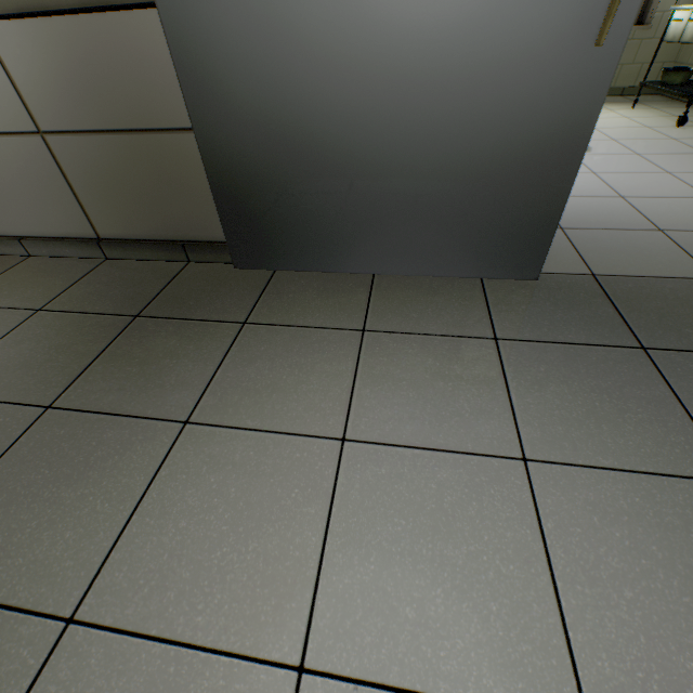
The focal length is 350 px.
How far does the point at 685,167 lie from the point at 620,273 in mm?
1927

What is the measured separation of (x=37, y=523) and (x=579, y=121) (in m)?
2.00

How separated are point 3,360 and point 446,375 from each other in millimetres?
1687

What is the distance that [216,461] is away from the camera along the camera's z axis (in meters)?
0.98

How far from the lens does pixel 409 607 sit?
0.72 metres

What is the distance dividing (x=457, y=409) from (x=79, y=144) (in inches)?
76.9

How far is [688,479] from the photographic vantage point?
88cm

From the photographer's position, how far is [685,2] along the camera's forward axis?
425cm

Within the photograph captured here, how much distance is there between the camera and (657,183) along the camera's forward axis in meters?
2.39

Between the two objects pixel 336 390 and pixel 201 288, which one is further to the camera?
pixel 201 288

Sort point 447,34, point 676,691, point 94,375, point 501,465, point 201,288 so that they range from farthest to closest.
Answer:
point 201,288, point 94,375, point 447,34, point 501,465, point 676,691

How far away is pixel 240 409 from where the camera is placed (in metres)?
1.12

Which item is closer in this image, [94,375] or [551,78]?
[551,78]

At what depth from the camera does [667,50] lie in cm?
455

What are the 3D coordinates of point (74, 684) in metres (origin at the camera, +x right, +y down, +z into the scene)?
(-0.51, 0.64, 0.65)

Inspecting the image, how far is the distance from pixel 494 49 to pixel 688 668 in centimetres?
158

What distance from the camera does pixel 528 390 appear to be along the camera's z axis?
44.0 inches

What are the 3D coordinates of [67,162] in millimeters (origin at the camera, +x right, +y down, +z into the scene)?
(-1303, -858, 1619)

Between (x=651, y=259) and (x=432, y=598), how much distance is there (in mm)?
1857

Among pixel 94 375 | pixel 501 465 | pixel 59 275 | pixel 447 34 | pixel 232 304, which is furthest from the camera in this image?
pixel 59 275

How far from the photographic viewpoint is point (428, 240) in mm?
1523

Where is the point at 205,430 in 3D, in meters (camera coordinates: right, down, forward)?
(-0.43, 0.26, 1.06)

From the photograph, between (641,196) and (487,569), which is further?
(641,196)
